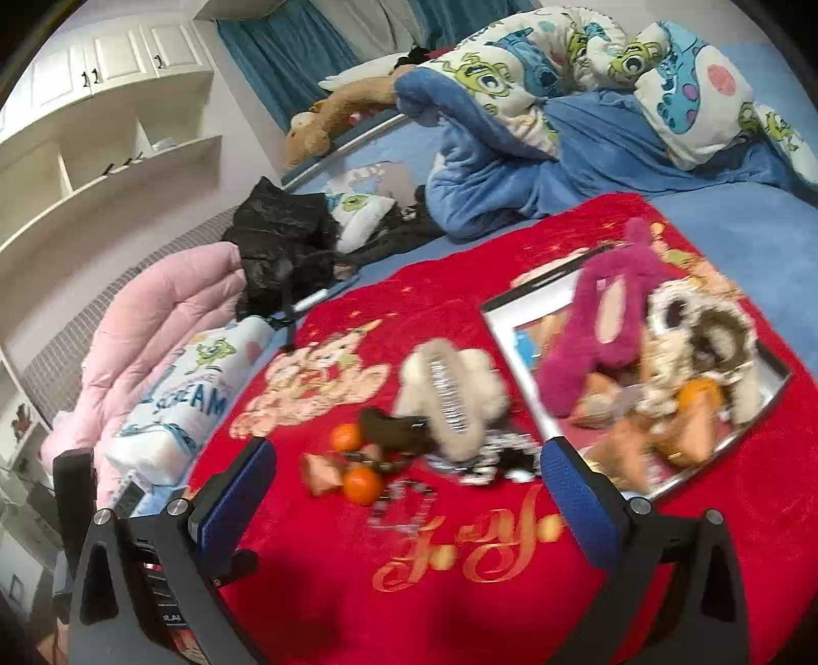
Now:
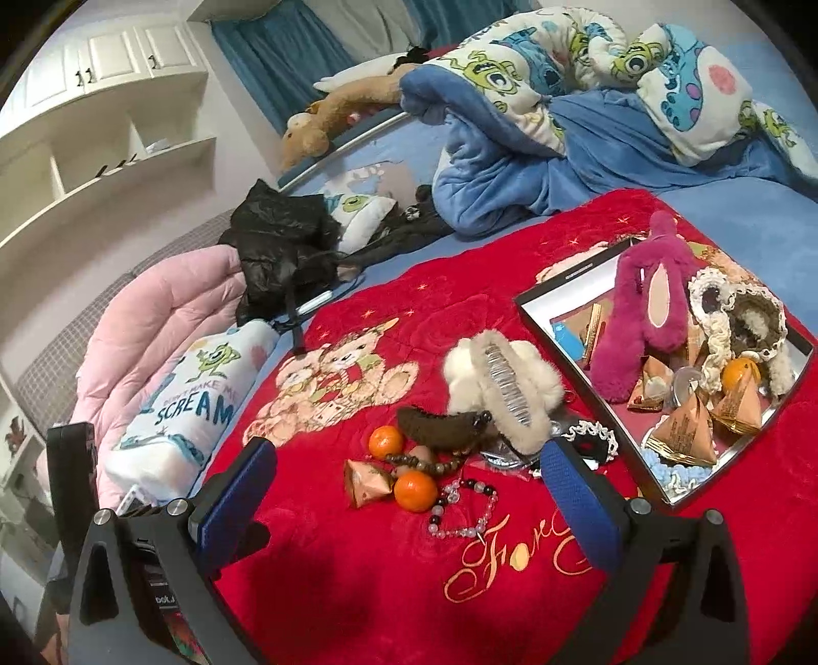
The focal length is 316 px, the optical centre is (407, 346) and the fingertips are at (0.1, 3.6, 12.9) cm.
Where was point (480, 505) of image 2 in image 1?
[416, 504]
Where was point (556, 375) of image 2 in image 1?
[502, 385]
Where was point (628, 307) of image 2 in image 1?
[582, 319]
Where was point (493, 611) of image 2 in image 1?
[421, 606]
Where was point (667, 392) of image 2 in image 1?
[609, 410]
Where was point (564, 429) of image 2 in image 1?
[495, 440]
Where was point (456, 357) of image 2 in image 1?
[409, 363]
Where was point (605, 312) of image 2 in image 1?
[557, 324]
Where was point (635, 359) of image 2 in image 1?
[581, 375]
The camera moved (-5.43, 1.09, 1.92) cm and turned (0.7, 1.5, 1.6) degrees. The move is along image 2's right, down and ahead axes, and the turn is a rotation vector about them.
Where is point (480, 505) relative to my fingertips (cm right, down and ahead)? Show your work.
Same point in image 1: (416, 504)
Lens distortion: too large to triangulate
Depth by eye ≈ 23.9 cm
Right of the camera ≈ 6.2 cm
Down from the camera ≈ 13.5 cm
From the fingertips = (right, down, depth) − fingertips = (6.2, 13.5, 23.9) − (0.1, 3.6, 12.9) = (6.1, 9.9, 11.0) cm
If I closed now, would that point be between the fingertips? no
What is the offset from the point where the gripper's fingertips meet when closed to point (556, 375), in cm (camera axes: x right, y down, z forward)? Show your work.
Same point in image 1: (502, 385)
Lens distortion: too large to triangulate
Depth by eye ≈ 25.6 cm
Right of the camera ≈ 13.1 cm
Down from the camera ≈ 2.5 cm
From the fingertips = (right, down, depth) − fingertips = (13.1, 2.5, 25.6) − (0.1, 3.6, 12.9) = (13.0, -1.1, 12.7) cm
If I closed now, would that point be between the fingertips? no
